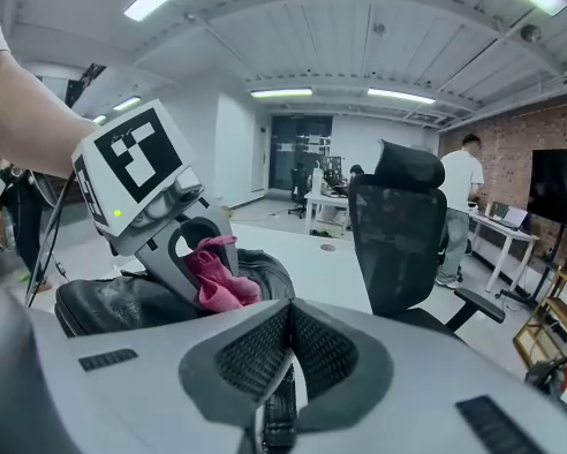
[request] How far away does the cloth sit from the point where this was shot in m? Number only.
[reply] 0.17
